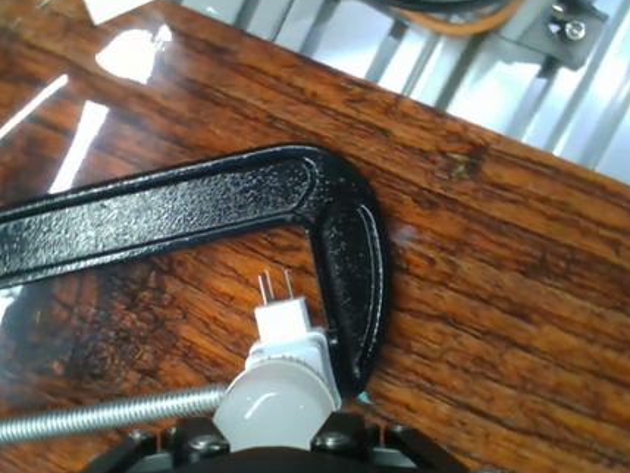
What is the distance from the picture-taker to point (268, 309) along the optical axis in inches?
13.97

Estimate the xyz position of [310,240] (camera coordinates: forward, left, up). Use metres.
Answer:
(0.348, 0.002, -0.002)

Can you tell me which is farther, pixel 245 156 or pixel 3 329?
pixel 3 329

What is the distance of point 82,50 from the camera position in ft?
1.22

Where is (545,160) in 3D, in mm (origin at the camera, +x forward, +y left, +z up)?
(354, -120, 39)

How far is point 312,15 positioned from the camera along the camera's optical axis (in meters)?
0.36

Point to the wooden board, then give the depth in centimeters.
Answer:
[517,320], 35.8 centimeters

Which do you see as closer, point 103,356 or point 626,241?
point 626,241

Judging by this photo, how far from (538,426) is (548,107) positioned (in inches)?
6.63

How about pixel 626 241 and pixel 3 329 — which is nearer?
pixel 626 241

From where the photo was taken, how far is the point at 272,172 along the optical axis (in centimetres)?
35.5

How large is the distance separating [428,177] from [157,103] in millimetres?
156

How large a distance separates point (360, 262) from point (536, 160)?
0.349 feet

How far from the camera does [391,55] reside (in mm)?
360

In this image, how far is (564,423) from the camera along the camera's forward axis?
0.36 metres

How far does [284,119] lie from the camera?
0.36 metres

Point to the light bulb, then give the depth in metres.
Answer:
[281, 382], 0.234 metres

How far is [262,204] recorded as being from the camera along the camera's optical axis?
0.36 meters

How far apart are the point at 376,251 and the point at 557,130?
114mm

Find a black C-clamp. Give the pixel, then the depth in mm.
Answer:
[129,216], 363 mm
